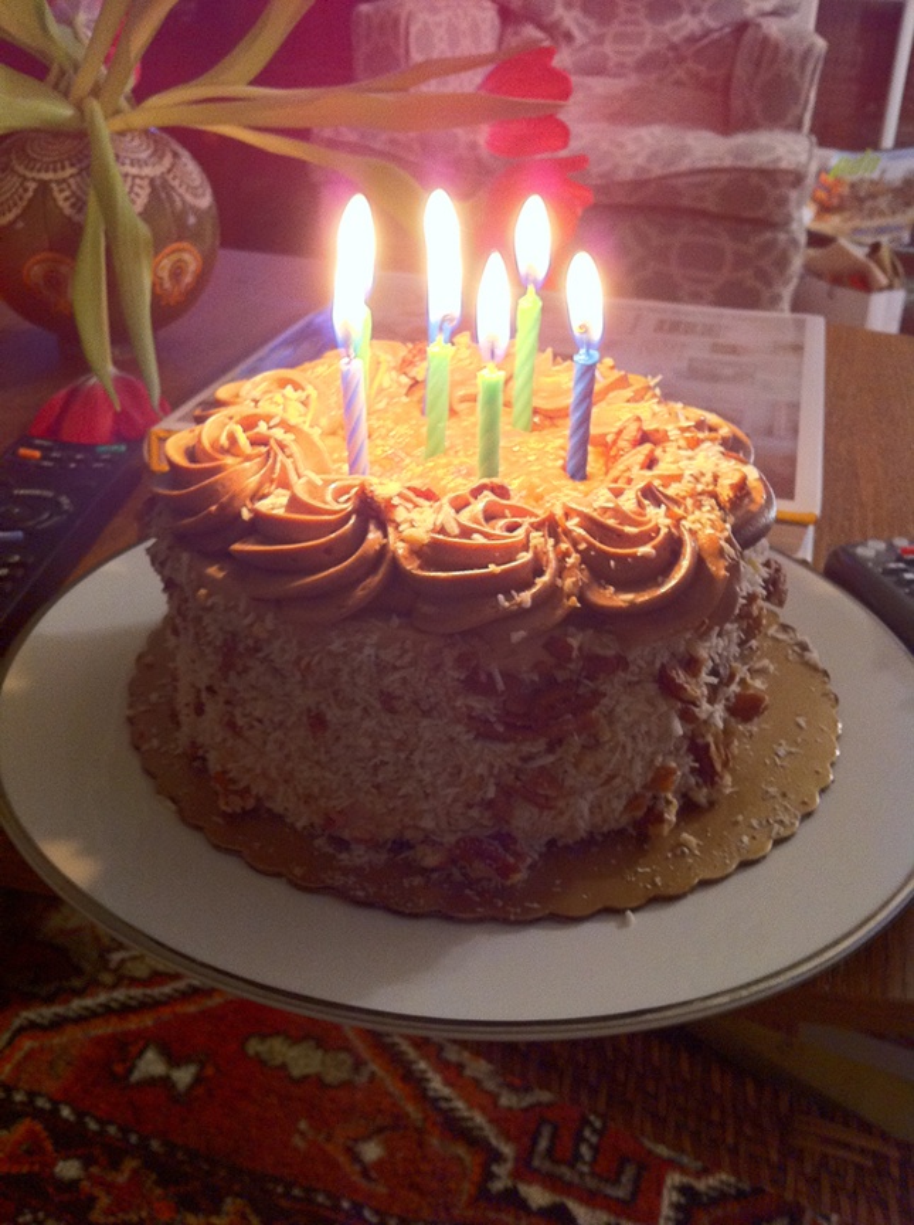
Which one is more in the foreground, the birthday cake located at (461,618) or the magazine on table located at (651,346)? The birthday cake
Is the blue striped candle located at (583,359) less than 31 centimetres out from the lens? Nope
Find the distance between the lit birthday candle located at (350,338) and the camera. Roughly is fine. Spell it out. Fifty-seven centimetres
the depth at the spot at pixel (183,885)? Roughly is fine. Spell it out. Fifty-two centimetres
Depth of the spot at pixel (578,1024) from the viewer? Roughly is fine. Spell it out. Forty-eight centimetres
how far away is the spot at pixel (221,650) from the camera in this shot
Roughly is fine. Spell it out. Fifty-five centimetres
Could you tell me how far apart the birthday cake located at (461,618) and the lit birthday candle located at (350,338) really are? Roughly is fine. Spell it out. Twelve centimetres
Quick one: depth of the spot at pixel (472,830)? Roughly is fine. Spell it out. Fifty-four centimetres
